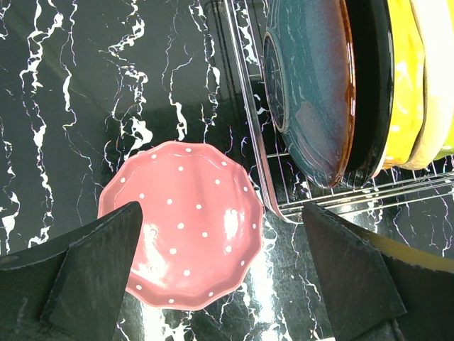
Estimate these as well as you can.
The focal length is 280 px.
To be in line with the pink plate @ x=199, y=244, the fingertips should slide 33 mm to the left.
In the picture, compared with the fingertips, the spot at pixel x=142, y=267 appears lower.
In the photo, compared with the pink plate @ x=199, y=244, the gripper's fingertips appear higher.
